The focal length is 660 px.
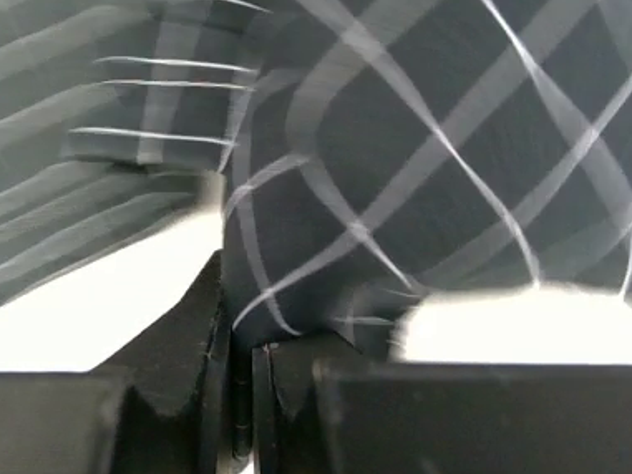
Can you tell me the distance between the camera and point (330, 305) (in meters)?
0.102

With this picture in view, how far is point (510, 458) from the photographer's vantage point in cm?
3.3

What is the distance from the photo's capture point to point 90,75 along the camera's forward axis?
18.4 cm

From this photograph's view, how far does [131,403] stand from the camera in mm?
44

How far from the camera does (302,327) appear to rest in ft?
0.320

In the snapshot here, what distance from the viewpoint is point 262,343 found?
0.098 metres

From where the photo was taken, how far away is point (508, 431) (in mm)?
34

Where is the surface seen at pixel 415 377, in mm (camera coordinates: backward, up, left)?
(-36, -7, -5)

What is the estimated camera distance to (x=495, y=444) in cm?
3.3

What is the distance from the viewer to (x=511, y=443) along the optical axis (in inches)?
1.32
